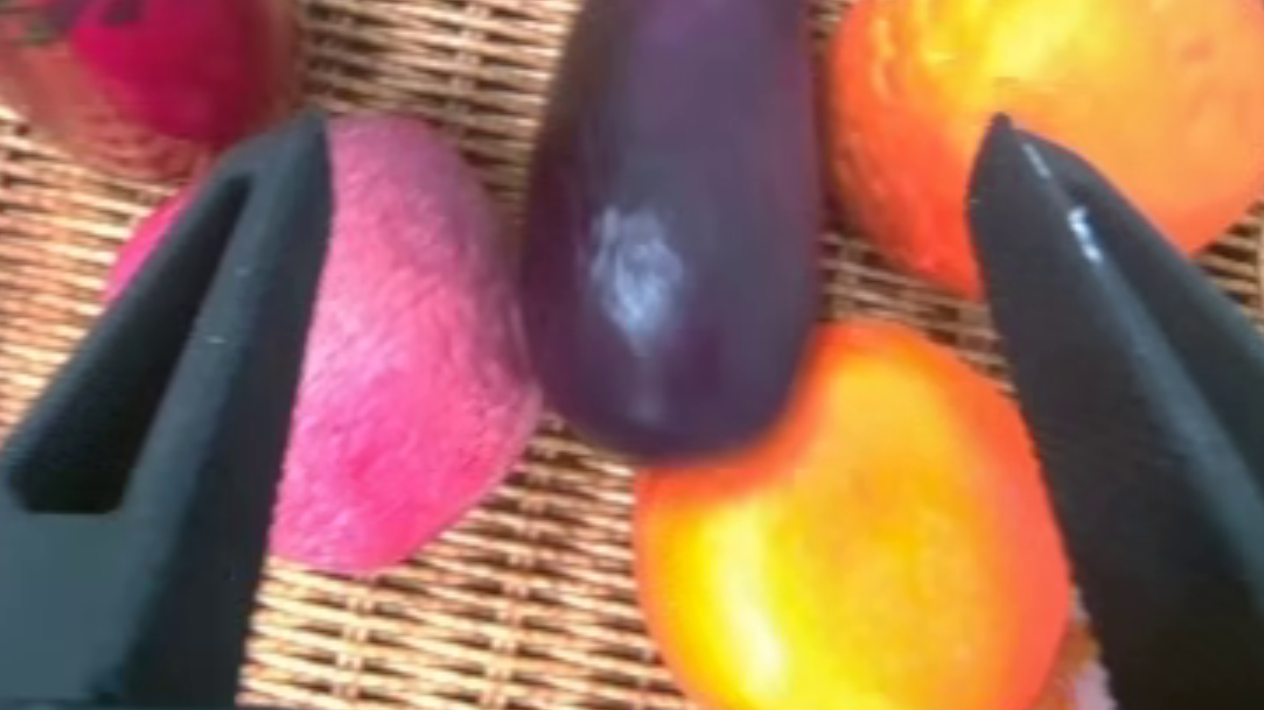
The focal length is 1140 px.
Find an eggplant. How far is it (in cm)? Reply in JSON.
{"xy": [667, 271], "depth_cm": 16.3}
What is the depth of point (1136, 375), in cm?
9.5
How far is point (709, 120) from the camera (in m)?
0.174
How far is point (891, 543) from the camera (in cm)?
17.3
